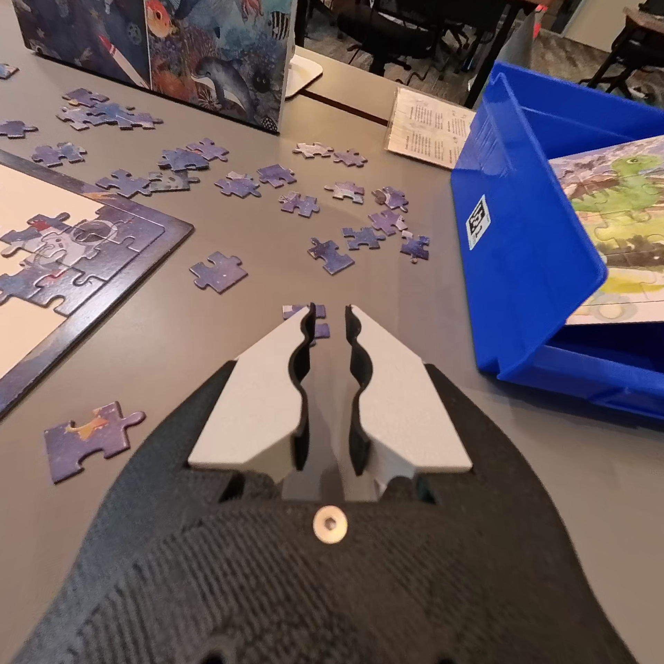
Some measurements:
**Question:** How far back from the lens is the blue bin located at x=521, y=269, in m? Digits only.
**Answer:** 0.169

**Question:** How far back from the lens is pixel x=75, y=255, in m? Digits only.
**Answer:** 0.193

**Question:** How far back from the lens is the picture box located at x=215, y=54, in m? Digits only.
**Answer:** 0.290

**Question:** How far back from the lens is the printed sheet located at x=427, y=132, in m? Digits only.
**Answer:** 0.390

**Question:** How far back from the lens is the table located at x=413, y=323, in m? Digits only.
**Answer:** 0.215

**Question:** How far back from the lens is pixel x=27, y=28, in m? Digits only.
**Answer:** 0.305

